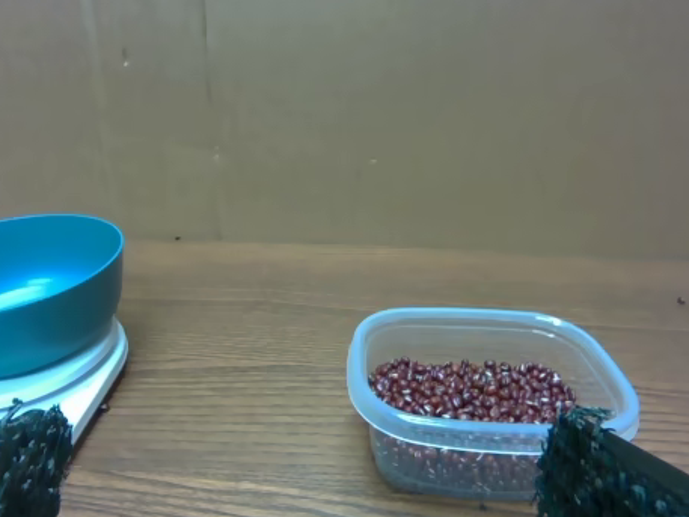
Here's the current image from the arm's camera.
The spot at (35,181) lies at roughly 0.612 metres from the camera.
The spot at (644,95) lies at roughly 0.543 metres from the camera.
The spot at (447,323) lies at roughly 0.350 metres from the camera.
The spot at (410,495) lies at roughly 0.299 metres from the camera.
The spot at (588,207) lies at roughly 0.599 metres from the camera.
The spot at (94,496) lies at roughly 0.284 metres from the camera.
